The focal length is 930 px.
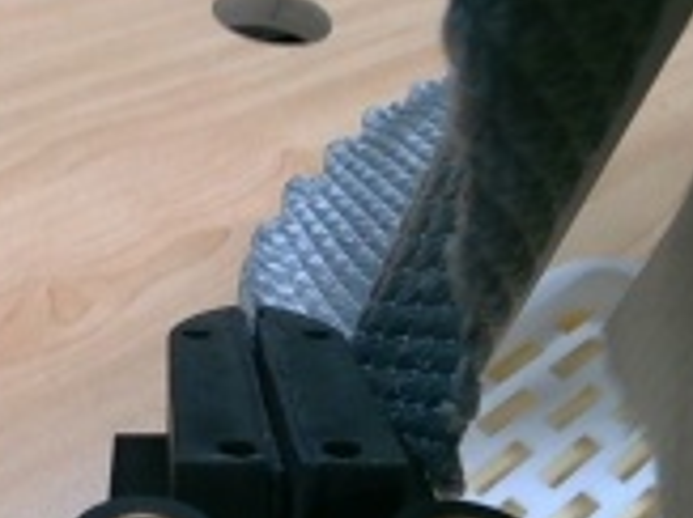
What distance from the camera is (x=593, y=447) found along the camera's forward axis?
0.228m

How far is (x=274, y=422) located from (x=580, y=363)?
177 millimetres

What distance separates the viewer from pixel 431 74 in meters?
0.378

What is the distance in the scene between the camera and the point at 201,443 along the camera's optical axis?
7.9 cm

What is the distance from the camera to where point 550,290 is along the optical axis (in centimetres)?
25.8

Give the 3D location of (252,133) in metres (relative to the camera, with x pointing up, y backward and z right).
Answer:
(0.042, -0.317, -0.033)

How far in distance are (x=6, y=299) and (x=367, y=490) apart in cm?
17.7

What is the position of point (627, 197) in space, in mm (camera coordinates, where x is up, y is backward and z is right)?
(20, -340, 92)

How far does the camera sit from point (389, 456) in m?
0.079

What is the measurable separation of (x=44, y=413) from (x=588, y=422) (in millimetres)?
130

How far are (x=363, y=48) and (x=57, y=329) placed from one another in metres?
0.201

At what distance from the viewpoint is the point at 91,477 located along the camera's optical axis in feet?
0.642

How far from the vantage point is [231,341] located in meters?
0.099

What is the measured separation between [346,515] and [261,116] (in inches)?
10.23

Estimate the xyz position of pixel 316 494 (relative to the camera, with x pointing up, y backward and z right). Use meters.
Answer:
(-0.020, -0.077, -0.003)

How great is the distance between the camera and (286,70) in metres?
0.355

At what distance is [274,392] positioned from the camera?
0.089 m
